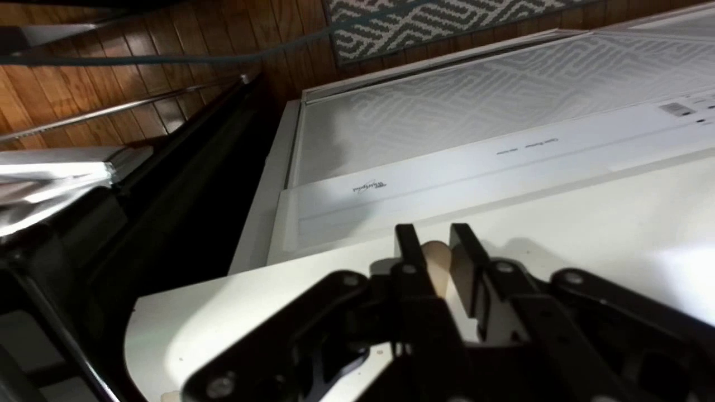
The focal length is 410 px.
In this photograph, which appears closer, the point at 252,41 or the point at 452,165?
the point at 452,165

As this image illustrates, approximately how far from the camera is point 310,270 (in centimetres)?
20.6

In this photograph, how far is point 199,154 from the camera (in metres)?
0.435

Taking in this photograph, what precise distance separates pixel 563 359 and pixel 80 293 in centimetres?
21.6

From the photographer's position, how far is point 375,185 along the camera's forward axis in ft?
1.144

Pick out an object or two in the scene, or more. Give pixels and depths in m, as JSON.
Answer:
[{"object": "slim tan wooden utensil", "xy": [438, 266], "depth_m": 0.177}, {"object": "flat white worktop", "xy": [235, 306], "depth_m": 0.198}]

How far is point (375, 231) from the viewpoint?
0.999 feet

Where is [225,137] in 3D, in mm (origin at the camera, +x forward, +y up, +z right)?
(553, 90, -181)

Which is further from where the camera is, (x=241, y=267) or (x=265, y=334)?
(x=241, y=267)

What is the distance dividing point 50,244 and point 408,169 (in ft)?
0.830

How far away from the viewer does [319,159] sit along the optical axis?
0.491m

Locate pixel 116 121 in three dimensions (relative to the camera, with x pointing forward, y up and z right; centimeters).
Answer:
(103.7, 20.9, -61.6)

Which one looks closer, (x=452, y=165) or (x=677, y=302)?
(x=677, y=302)

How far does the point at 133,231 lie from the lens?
27.6 cm

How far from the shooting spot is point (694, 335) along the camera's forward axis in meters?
0.096

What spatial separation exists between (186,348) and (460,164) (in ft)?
0.812

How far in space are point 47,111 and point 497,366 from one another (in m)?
1.258

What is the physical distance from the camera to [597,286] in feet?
0.382
